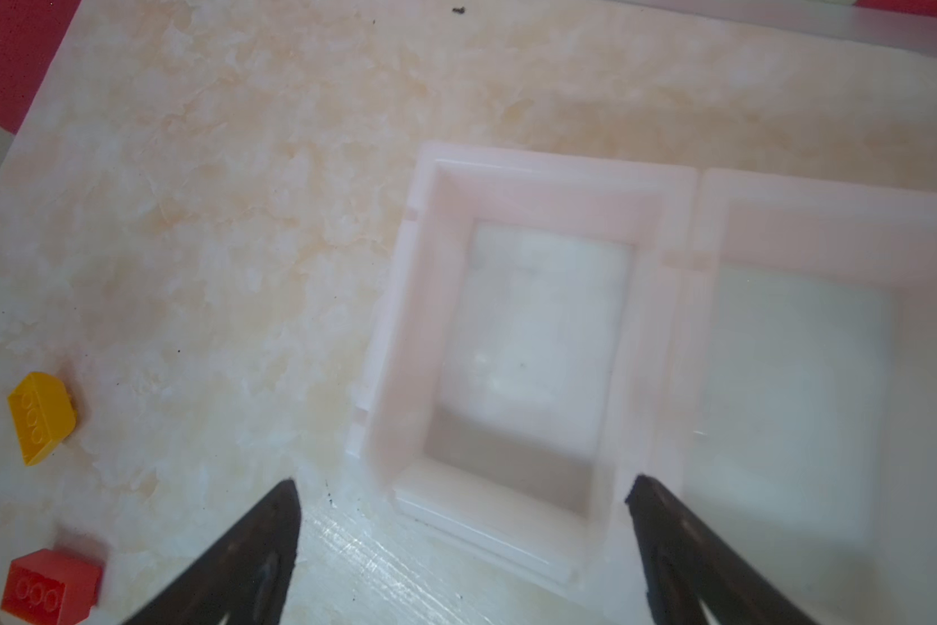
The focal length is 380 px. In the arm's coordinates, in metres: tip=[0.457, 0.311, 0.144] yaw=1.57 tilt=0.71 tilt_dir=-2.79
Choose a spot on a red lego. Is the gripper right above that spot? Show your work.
Red lego: pixel (53, 584)
Going straight down, the gripper lands at: (525, 424)
Gap right in the image ≈ -0.341 m
Gap up in the image ≈ -0.111 m
Image right, in the arm's axes = (cos(yaw), sin(yaw)) = (cos(1.57), sin(1.57)) = (0.001, 1.000)
Image up, in the arm's axes = (-sin(yaw), cos(yaw)) = (-1.000, 0.001)
Move = gap right · image right + gap up · image up = -0.341 · (0.001, 1.000) + (-0.111) · (-1.000, 0.001) = (0.111, -0.341) m
Target = tip + move = (0.457, 0.311) + (0.111, -0.341) = (0.568, -0.030) m
Length of the move = √(0.111² + (-0.341)²) = 0.359 m
Lined up (within 0.02 m)? 0.359 ≥ 0.02, so no
